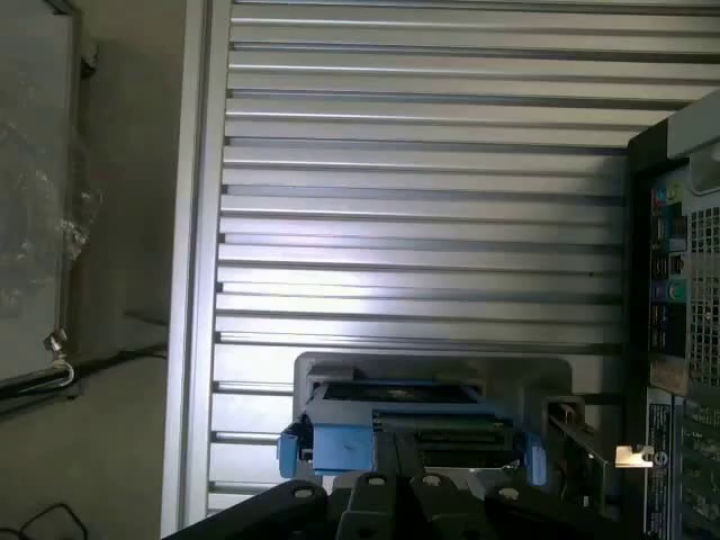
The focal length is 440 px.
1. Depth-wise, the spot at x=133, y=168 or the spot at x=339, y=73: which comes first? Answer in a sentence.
Between the spot at x=339, y=73 and the spot at x=133, y=168, the nearer to the camera turns out to be the spot at x=339, y=73.
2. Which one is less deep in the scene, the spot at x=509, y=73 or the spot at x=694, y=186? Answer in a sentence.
Of the spot at x=694, y=186 and the spot at x=509, y=73, the one nearer the lens is the spot at x=694, y=186.
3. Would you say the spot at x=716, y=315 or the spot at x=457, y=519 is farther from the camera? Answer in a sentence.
Out of the spot at x=716, y=315 and the spot at x=457, y=519, the one further from the camera is the spot at x=716, y=315.
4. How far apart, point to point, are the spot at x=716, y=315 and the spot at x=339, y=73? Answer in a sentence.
The 3D distance between the spot at x=716, y=315 and the spot at x=339, y=73 comes to 315 mm.
